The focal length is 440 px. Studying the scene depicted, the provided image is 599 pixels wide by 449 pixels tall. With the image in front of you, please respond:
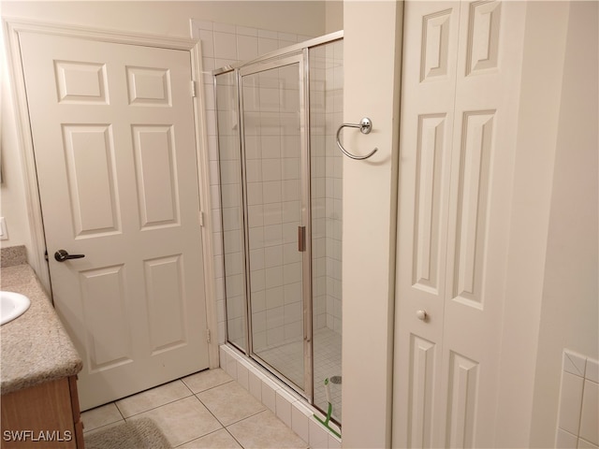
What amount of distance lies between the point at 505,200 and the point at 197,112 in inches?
71.5

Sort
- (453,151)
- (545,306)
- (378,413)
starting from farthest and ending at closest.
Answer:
(378,413), (453,151), (545,306)

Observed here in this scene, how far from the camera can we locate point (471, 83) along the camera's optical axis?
121 centimetres

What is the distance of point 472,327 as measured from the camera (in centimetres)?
130

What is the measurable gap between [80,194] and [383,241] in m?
1.57

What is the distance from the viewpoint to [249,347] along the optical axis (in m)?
2.64

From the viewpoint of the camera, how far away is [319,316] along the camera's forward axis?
7.48ft

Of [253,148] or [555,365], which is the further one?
[253,148]

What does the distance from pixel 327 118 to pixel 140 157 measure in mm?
1008

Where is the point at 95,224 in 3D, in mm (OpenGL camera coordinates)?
(-1049, 2, -2262)

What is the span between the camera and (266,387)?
2.37 m

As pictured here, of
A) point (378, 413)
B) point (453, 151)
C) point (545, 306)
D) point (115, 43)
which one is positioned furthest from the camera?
point (115, 43)

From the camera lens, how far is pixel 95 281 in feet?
7.59

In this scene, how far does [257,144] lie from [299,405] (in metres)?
1.39

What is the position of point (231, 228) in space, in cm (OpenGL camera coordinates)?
(-41, -3, -265)

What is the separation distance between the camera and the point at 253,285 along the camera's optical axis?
105 inches

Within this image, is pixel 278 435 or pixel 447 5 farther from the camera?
pixel 278 435

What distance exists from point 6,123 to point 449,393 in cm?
216

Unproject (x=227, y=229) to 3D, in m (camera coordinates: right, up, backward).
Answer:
(-0.43, -0.03, -2.66)

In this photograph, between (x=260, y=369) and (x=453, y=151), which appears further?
(x=260, y=369)

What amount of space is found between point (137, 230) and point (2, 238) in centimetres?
61

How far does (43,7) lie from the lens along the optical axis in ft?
6.53

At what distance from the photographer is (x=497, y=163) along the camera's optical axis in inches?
46.5
